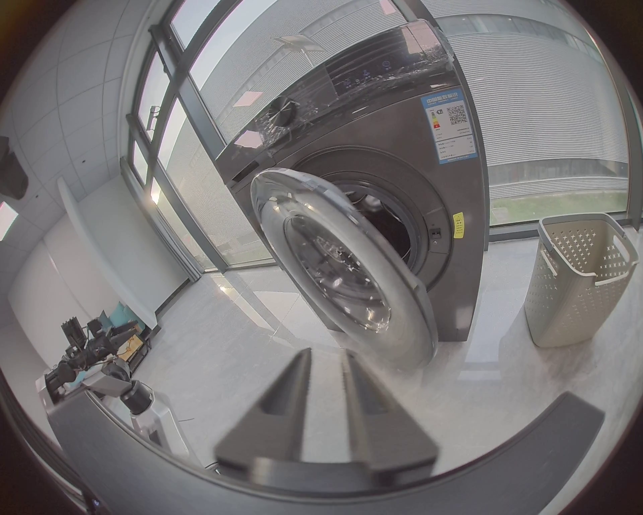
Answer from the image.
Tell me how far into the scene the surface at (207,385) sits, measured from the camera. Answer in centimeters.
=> The depth is 79.4 centimeters.
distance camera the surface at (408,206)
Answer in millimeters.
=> Close to 310 millimeters.
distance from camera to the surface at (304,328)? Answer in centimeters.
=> 90.0 centimeters from the camera.
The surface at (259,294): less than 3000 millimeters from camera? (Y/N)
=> Y
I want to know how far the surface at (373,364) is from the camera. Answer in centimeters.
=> Roughly 58.6 centimeters from the viewpoint.
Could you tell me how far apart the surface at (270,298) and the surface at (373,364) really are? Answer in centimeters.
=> roughly 93.8 centimeters
